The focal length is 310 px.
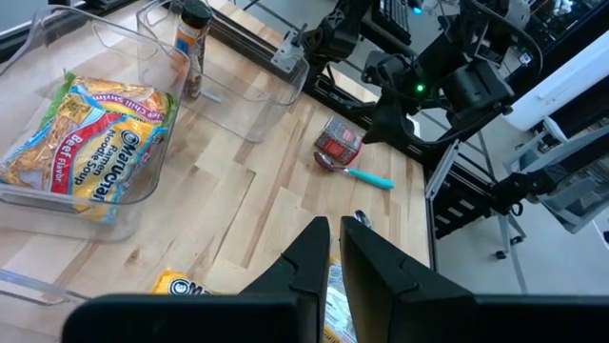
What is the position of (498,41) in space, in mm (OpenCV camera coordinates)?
(237, -165, 379)

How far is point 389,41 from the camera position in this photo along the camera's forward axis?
1.033 metres

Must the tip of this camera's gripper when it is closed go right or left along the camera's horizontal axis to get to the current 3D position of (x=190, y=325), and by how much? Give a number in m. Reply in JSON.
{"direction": "left", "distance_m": 0.024}

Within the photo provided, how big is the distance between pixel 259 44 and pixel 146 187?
44.2 centimetres

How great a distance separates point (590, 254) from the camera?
286.6cm

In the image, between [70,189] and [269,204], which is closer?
[70,189]

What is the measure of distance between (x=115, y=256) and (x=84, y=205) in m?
0.067

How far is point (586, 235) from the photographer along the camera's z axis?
3.076m

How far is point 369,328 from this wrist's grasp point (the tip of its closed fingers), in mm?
39

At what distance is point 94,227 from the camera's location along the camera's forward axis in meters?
0.343

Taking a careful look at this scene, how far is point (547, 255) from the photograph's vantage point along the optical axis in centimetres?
249.7

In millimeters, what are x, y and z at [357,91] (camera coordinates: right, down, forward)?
(129, -212, 795)

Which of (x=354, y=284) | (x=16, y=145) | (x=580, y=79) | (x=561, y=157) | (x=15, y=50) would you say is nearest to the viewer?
(x=354, y=284)

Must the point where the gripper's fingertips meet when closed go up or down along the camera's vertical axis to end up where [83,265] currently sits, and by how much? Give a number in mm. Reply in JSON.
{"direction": "down", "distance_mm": 76}

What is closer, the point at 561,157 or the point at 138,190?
the point at 138,190

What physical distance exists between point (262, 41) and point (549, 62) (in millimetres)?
575

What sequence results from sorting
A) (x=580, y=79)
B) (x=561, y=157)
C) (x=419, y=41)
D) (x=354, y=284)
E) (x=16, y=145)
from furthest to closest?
(x=580, y=79) → (x=419, y=41) → (x=561, y=157) → (x=16, y=145) → (x=354, y=284)

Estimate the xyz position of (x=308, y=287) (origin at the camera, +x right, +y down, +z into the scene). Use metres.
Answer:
(0.000, 0.022, 0.060)

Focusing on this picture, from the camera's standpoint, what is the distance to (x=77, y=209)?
0.322m

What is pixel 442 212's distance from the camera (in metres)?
0.846

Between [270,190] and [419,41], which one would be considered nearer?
[270,190]

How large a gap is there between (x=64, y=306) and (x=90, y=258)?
0.161 ft

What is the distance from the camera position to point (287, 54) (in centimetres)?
71.2

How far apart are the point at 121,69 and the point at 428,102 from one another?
491 mm

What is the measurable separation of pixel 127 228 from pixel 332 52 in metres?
0.488

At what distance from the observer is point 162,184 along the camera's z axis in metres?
0.411

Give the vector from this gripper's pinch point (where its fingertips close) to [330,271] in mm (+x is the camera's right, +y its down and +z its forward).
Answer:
(22, 113, 313)
